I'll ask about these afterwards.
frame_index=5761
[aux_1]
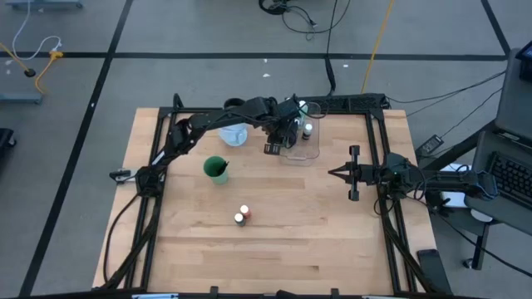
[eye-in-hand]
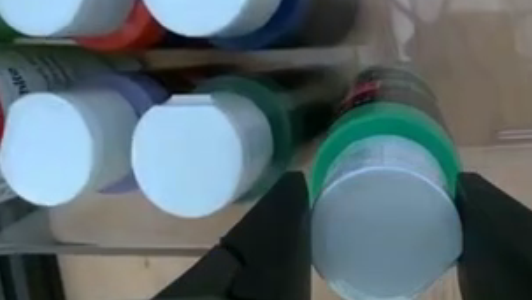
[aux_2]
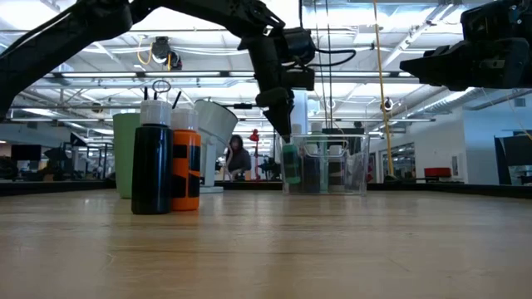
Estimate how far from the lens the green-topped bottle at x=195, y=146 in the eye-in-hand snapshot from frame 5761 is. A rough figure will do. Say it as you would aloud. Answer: eleven centimetres
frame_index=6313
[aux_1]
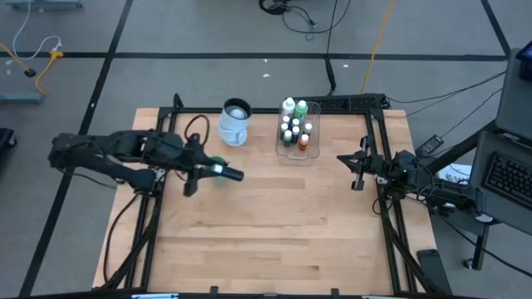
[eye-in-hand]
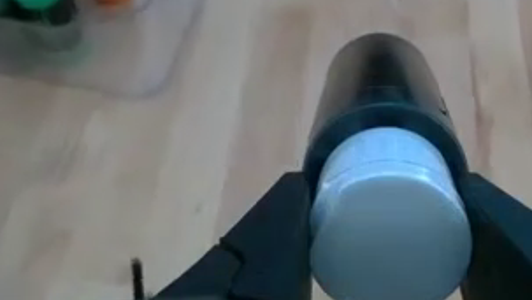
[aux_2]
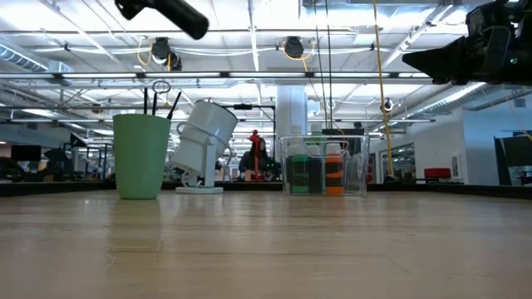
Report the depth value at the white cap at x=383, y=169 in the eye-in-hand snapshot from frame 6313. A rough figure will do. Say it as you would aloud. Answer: nine centimetres
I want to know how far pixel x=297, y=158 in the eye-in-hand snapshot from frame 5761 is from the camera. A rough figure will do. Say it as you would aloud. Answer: fourteen centimetres
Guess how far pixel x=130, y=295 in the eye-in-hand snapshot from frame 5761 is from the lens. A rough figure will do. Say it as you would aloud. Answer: twenty-six centimetres
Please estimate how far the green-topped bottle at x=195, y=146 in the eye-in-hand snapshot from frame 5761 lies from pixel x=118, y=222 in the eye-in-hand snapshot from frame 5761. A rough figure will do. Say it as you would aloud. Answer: fifteen centimetres
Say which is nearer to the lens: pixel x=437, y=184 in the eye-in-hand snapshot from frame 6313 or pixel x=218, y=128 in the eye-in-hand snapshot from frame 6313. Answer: pixel x=437, y=184 in the eye-in-hand snapshot from frame 6313
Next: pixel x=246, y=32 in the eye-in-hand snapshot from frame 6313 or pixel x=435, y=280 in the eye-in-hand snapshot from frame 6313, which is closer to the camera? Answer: pixel x=435, y=280 in the eye-in-hand snapshot from frame 6313
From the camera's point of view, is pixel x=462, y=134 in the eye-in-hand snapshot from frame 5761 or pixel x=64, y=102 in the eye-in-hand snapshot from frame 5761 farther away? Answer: pixel x=462, y=134 in the eye-in-hand snapshot from frame 5761
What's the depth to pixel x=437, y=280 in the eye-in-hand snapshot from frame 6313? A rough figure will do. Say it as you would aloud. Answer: nine centimetres
